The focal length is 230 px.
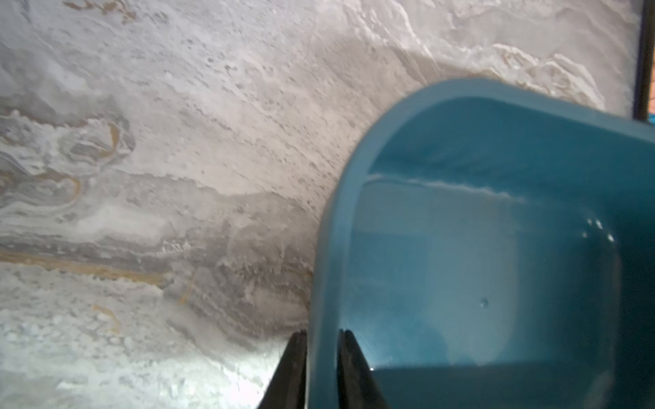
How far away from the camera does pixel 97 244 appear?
0.331 ft

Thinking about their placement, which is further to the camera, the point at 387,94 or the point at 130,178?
the point at 387,94

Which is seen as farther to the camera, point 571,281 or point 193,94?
point 571,281

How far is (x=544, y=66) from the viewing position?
162 mm

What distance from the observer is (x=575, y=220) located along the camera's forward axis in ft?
0.535

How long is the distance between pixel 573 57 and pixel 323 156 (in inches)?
8.08

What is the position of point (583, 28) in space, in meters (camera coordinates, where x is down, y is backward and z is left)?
(-0.126, -0.172, -0.196)

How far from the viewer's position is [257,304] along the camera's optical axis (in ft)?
0.377

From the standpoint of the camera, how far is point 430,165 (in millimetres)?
133

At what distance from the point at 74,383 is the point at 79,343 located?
1.6 cm

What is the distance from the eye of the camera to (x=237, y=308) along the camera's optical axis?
0.370 ft

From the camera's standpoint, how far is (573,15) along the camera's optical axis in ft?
0.557

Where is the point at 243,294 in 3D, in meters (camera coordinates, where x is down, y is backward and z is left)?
(0.041, -0.114, 0.039)

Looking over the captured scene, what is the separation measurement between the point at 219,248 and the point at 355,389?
82 millimetres

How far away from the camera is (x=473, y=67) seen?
0.148 metres

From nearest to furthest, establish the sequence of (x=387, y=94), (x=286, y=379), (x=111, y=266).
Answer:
(x=286, y=379)
(x=111, y=266)
(x=387, y=94)

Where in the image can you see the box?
(334,227)

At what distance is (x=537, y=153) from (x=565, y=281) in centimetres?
9.7
